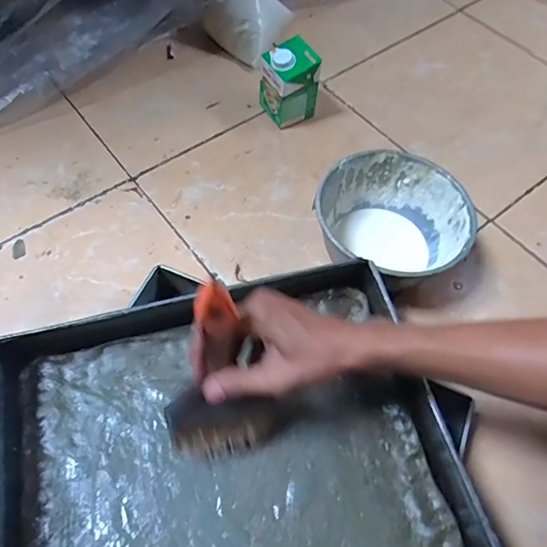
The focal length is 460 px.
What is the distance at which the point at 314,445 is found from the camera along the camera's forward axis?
0.475 metres

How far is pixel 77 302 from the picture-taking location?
1.995 ft

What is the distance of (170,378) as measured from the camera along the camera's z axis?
498mm

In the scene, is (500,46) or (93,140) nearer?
(93,140)

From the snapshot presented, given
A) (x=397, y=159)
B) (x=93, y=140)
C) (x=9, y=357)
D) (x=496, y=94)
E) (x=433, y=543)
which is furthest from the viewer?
(x=496, y=94)

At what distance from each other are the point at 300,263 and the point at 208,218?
0.518 feet

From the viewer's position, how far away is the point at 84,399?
0.485m

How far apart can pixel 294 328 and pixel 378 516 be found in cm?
22.4

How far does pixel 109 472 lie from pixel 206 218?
14.73 inches

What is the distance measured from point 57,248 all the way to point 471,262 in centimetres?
59.8

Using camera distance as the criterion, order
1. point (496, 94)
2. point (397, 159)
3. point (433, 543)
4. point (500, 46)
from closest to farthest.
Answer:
point (433, 543)
point (397, 159)
point (496, 94)
point (500, 46)

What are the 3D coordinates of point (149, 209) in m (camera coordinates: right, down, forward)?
(-0.189, -0.098, 0.698)

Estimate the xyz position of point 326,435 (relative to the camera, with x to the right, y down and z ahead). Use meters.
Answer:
(0.055, 0.170, 0.481)

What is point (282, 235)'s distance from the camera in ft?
2.245

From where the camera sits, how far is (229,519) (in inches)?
17.21

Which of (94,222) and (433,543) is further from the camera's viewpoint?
(94,222)

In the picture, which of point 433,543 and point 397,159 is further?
point 397,159

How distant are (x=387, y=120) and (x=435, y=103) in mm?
102

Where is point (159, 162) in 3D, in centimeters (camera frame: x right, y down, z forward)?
(-19.0, -18.4, 75.8)

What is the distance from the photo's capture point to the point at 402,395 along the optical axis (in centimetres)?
49.9

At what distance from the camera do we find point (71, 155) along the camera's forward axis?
0.748m

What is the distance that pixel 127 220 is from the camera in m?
0.682

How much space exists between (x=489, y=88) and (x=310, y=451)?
0.752 meters
